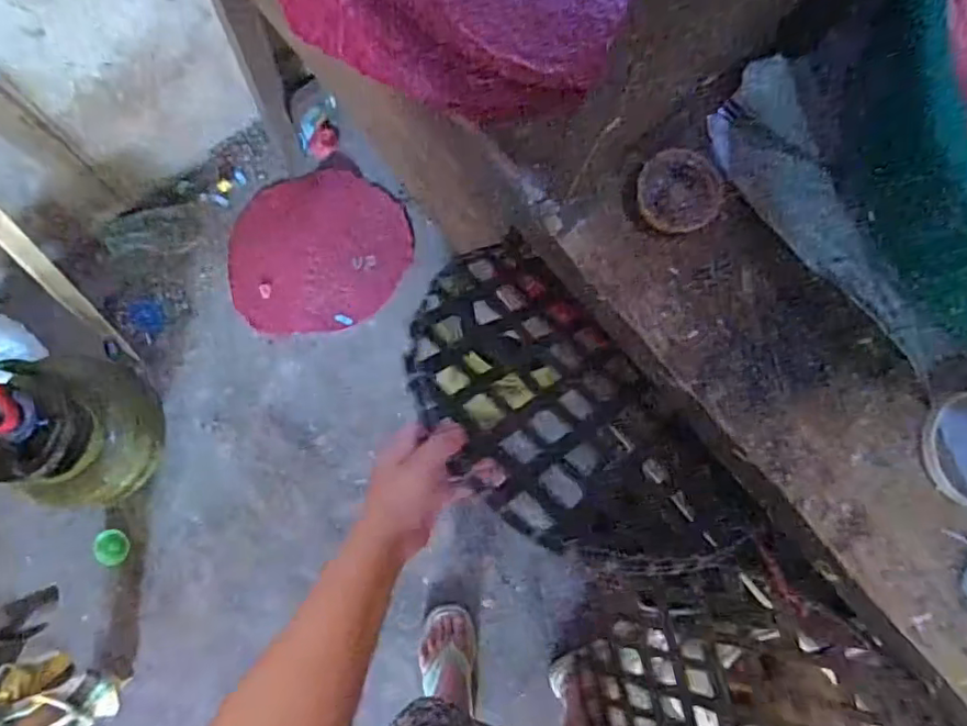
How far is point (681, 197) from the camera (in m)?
0.490
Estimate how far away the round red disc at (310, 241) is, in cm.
128.9
